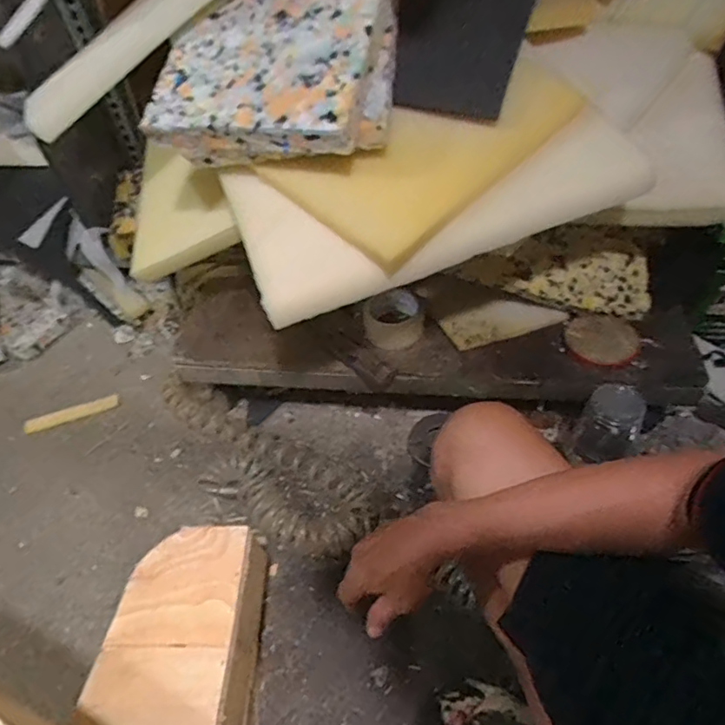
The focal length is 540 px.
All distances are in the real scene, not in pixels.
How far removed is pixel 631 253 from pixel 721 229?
0.13m

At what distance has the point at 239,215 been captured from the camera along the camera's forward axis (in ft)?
2.09

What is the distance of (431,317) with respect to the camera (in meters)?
0.89

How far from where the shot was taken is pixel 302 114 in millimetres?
553

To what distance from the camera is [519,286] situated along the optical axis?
32.71 inches

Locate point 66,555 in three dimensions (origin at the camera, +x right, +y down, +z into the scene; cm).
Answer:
(-47.9, 31.2, 88.0)

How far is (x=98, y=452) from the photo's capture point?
1.00m

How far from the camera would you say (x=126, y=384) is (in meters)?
1.10

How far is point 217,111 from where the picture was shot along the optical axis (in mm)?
582

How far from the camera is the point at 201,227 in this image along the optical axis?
31.31 inches

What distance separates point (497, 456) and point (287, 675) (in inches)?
17.35

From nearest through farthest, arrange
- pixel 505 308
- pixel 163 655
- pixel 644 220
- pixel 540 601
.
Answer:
pixel 540 601, pixel 163 655, pixel 644 220, pixel 505 308

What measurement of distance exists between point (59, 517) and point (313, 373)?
0.50 m

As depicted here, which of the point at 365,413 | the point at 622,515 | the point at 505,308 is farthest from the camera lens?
the point at 365,413

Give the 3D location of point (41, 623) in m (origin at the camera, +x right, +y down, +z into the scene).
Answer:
(-0.475, 0.386, 0.803)

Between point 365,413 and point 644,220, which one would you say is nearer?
point 644,220

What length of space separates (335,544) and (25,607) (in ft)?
1.59

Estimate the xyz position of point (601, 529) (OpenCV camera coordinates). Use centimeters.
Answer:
(19.6, 13.7, 44.4)

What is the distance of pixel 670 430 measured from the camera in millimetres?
922

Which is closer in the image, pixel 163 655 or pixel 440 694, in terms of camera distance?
pixel 163 655

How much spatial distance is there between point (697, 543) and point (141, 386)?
97.9 cm

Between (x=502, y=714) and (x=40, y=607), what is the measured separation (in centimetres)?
68.1
